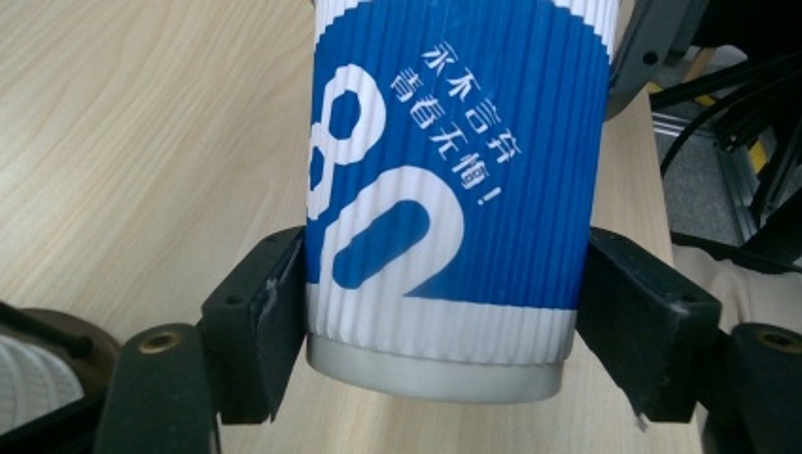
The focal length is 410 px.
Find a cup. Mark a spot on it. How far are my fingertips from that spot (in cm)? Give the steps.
Where the fingertips would meet: at (436, 254), depth: about 11.4 cm
Cup: at (445, 190), depth: about 6.4 cm
Forward = object depth - fingertip depth = 6.4 - 11.4 = -5.0 cm
Right of the fingertips: about -0.3 cm
Down from the fingertips: about -1.3 cm
Distance = sqrt(forward^2 + right^2 + down^2) = sqrt((-5.0)^2 + (-0.3)^2 + (-1.3)^2) = 5.2 cm
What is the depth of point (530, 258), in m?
0.066
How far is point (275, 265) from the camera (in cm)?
7.7
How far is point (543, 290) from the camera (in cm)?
6.7
